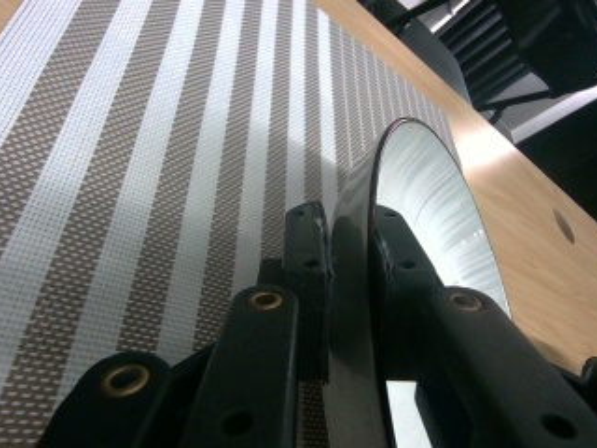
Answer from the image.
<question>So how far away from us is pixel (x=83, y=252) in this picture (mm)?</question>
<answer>Looks like 120 mm.</answer>
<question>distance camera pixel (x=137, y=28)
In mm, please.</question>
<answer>I'd say 172 mm.</answer>
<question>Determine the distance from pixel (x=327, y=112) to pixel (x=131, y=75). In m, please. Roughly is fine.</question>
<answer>The distance is about 0.12 m.</answer>
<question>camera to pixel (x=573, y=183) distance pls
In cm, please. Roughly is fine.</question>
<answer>144 cm.</answer>
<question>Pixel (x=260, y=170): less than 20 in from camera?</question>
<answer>yes</answer>
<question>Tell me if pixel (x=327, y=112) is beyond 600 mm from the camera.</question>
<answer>no</answer>
